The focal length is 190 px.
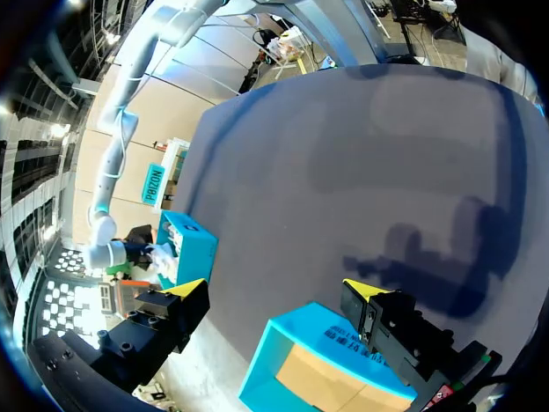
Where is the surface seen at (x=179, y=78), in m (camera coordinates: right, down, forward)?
(-1.133, -1.541, 1.635)

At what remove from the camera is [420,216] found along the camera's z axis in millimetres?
259

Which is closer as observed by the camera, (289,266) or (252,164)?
(289,266)

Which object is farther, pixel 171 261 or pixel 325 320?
pixel 171 261

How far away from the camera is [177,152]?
6.017ft

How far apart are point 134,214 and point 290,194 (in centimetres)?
256.8

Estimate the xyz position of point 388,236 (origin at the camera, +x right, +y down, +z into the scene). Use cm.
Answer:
(21.1, 5.5, 29.5)

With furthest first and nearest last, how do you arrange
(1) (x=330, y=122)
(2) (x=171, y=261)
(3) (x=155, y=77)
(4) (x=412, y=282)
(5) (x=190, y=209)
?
(3) (x=155, y=77), (5) (x=190, y=209), (2) (x=171, y=261), (1) (x=330, y=122), (4) (x=412, y=282)

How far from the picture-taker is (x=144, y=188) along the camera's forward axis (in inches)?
62.68

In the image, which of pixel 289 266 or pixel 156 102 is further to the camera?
pixel 156 102

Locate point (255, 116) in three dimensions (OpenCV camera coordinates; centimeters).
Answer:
(-7.1, -33.8, 64.4)

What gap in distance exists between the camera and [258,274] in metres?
0.49

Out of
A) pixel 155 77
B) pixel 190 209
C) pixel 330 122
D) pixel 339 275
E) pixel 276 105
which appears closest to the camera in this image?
pixel 339 275

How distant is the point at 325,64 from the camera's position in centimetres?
100.9

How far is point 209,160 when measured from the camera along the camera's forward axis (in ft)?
2.68

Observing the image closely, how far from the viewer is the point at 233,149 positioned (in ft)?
2.27

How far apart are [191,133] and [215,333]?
2.27 meters

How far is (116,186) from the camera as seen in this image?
5.754ft

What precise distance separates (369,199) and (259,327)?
1.447 ft

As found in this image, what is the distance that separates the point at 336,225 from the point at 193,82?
239.1 cm

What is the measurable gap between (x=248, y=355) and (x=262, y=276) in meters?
0.29

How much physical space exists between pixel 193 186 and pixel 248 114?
465 mm

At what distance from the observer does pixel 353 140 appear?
37.6cm
